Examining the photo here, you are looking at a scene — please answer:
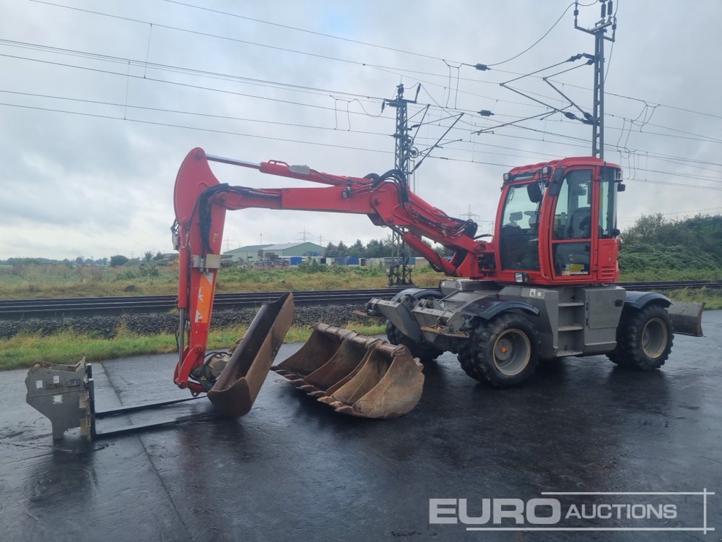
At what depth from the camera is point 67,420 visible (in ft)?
16.8

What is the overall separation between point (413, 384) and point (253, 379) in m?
1.86

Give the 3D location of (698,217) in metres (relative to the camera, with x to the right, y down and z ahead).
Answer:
(36.41, -5.72, 53.97)

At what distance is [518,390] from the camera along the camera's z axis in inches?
281

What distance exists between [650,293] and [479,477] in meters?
6.19

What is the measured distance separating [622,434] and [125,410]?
18.8ft

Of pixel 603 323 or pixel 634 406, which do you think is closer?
pixel 634 406

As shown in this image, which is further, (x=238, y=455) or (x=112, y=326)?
(x=112, y=326)

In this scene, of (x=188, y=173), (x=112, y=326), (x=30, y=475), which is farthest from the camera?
(x=112, y=326)

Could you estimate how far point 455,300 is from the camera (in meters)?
7.83

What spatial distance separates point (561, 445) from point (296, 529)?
2.99m

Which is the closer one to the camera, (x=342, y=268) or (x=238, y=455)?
(x=238, y=455)

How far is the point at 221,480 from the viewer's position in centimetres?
431

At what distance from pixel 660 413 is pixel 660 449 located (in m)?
1.33

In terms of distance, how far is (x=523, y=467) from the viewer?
4.61 metres

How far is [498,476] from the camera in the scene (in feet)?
14.5

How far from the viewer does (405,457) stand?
4.82 m

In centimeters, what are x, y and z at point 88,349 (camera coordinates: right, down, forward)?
(-507, 146, 931)

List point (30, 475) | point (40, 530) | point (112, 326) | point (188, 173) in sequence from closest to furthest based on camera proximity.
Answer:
point (40, 530), point (30, 475), point (188, 173), point (112, 326)

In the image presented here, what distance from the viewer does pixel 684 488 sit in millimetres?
4246

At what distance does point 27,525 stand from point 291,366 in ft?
13.8

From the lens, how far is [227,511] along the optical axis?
150 inches

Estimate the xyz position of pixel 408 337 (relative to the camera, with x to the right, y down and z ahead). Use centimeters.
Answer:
(80, 113, 844)
